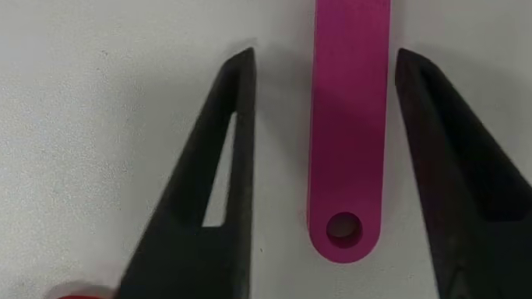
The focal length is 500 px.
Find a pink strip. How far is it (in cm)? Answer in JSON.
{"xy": [366, 58], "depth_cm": 11.7}
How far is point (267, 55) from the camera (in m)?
0.134
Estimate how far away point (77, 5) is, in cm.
13.5
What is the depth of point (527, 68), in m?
0.134
